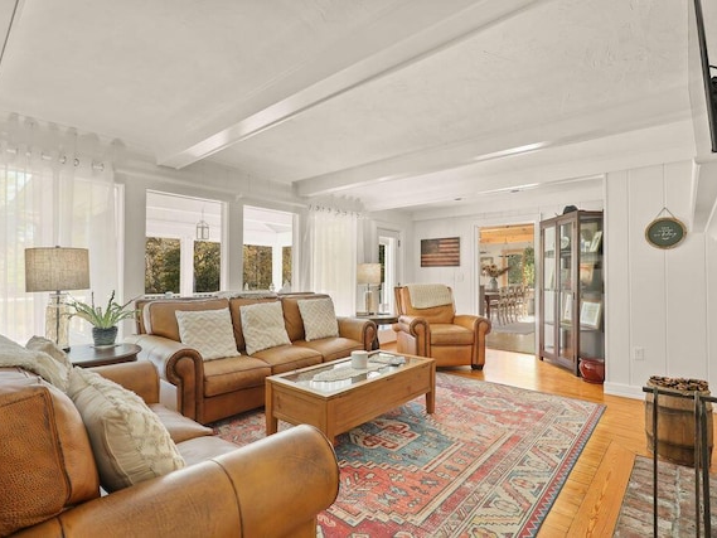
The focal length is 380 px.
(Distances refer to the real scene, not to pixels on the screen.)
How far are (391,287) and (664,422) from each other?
4559 mm

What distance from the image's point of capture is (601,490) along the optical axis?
2.03 m

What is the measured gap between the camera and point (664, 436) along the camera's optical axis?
232 centimetres

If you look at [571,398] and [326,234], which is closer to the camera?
[571,398]

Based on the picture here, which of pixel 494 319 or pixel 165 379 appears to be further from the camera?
pixel 494 319

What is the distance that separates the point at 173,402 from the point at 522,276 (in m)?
9.80

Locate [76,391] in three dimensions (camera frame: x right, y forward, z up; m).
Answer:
(-0.84, 1.14, -0.37)

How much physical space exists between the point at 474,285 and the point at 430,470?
430 centimetres

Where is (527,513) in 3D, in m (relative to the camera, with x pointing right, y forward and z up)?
(0.80, 1.83, -1.17)

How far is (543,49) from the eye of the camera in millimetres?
2013

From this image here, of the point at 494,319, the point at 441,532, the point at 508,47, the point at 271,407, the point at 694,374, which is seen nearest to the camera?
the point at 441,532

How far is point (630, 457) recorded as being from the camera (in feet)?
7.82

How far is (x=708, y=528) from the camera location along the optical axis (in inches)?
45.6

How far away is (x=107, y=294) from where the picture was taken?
3.22 meters

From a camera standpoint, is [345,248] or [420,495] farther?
[345,248]

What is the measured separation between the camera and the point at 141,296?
11.5ft

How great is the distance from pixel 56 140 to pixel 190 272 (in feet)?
7.17

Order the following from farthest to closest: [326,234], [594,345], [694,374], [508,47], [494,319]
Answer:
[494,319], [326,234], [594,345], [694,374], [508,47]

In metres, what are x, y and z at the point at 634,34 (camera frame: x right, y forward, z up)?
(1.35, 1.88, 1.15)

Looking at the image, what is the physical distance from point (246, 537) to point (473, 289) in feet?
18.5

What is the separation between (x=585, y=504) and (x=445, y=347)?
2.56 metres

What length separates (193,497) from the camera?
0.90 m

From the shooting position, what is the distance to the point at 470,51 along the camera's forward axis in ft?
6.67
